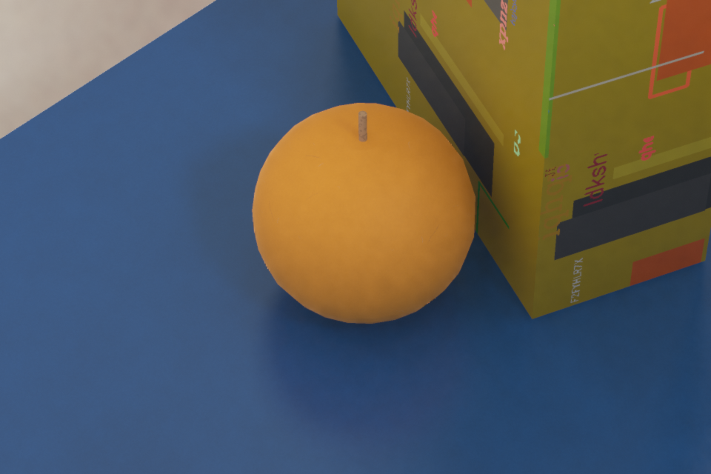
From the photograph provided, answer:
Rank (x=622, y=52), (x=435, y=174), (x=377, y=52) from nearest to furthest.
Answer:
(x=622, y=52) < (x=435, y=174) < (x=377, y=52)

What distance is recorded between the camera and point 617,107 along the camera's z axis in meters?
0.561

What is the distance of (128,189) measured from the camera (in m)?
0.657

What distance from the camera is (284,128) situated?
26.62 inches

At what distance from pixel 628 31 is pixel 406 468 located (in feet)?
0.466

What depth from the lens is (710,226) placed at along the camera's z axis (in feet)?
2.031

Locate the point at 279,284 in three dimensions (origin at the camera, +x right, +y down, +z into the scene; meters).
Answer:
(-0.023, 0.014, 0.601)

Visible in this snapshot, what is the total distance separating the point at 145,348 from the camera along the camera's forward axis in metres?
0.610

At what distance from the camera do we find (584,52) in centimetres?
54.0

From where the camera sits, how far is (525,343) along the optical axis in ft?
2.000

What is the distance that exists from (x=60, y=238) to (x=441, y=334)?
0.129 metres

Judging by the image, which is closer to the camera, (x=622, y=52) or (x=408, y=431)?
(x=622, y=52)

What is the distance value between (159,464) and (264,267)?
0.270 feet

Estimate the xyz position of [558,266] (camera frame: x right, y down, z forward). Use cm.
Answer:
(6.2, 0.9, 60.2)

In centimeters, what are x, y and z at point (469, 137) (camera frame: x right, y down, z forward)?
(3.6, -3.1, 61.9)

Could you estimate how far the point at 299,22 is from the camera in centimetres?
71.4

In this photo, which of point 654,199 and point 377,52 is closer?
point 654,199

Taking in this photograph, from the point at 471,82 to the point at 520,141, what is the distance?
0.034 meters

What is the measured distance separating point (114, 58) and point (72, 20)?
0.130 ft

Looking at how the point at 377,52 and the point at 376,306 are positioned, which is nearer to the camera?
the point at 376,306

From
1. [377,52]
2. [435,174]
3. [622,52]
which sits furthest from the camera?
[377,52]

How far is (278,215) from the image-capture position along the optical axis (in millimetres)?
583
